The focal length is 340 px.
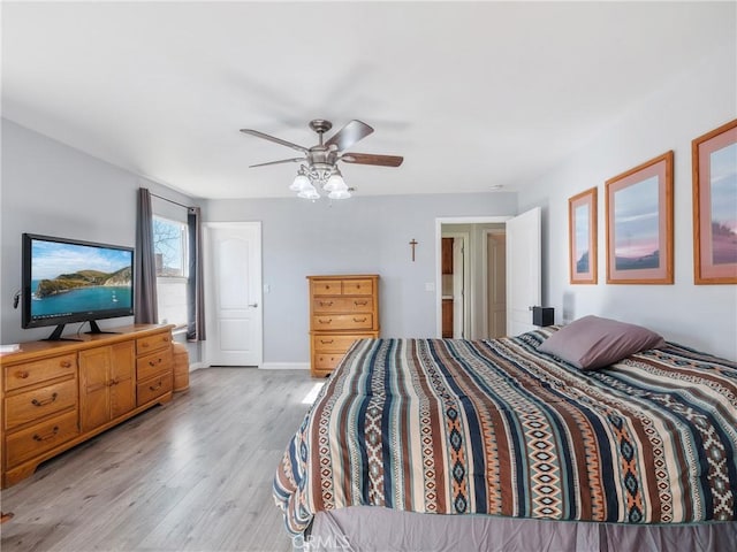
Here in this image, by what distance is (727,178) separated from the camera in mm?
1684

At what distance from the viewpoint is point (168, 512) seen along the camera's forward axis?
1.88m

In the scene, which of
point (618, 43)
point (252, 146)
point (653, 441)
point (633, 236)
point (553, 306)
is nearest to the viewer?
point (653, 441)

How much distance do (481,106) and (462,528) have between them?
2.39 m

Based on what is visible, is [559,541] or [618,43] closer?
[559,541]

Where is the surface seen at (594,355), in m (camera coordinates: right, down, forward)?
(1.25, 0.44, 1.90)

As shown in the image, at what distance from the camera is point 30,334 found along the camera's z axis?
2.65m

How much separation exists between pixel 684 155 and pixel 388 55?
1.76m

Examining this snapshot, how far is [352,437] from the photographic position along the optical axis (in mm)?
1337

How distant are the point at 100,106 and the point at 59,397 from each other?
203 cm

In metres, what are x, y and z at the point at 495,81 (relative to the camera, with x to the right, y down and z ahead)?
(0.75, -1.16, 2.03)

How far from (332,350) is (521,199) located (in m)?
3.18

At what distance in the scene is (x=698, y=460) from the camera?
1227mm

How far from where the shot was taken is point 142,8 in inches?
58.1

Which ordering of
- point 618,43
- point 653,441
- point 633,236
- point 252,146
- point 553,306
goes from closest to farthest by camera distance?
point 653,441 < point 618,43 < point 633,236 < point 252,146 < point 553,306

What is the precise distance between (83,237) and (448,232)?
507cm

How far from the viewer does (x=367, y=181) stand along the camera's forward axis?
4.09 metres

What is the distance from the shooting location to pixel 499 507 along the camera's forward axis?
125 cm

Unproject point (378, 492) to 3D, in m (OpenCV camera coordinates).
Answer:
(0.04, 0.82, 1.29)

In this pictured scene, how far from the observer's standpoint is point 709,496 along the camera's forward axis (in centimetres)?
122

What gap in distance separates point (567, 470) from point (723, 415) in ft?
2.04

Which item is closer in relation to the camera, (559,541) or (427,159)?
(559,541)

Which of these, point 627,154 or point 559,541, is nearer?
point 559,541
